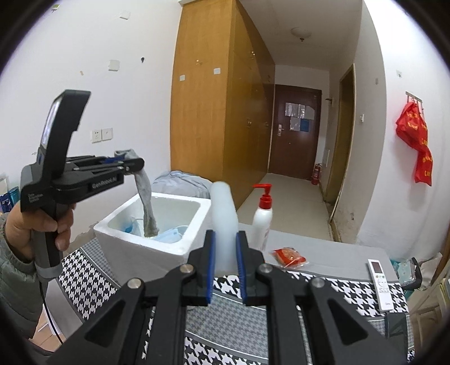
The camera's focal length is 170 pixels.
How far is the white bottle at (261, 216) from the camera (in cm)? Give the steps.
Real size ≈ 4.1 cm
Opposite edges: (253, 216), (272, 217)
Size in pixels = sqrt((272 - 253)^2 + (217 - 216)^2) = 19 px
Distance = focal length * real size / size in pixels = 170 * 4.1 / 19 = 36.7 cm
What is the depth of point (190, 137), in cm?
151.9
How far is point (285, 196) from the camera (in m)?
2.680
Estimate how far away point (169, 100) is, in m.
1.442
